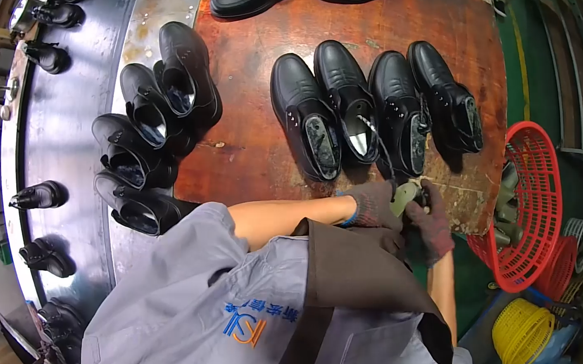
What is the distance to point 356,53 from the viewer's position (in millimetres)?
543

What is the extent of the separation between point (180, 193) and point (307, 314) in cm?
51.8

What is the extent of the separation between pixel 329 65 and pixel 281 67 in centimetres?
10.4

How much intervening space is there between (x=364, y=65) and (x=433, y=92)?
0.575 feet

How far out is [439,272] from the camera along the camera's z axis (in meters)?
0.378

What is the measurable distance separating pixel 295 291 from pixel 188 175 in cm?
46.5

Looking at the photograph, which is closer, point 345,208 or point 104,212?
point 345,208

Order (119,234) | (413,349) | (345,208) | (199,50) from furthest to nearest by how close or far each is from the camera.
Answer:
(119,234)
(199,50)
(345,208)
(413,349)

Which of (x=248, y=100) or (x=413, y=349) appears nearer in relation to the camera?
(x=413, y=349)

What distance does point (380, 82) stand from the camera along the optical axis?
1.664 ft

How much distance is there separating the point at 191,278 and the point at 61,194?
87.7 cm

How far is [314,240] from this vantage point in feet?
0.863

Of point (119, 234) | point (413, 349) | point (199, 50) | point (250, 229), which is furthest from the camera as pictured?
point (119, 234)

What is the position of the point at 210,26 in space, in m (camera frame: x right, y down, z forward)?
(-0.196, -0.396, 0.533)

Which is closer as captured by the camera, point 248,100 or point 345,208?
point 345,208

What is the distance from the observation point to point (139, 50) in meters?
0.549

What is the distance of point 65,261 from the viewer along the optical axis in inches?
27.00

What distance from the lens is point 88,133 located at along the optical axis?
619 mm

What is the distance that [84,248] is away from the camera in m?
0.673

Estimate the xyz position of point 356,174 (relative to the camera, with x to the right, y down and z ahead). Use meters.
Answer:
(0.150, -0.017, 0.576)

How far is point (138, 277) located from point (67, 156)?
0.804m

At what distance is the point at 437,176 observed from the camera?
0.576m

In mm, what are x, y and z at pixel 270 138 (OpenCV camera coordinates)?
(-46, -99, 571)
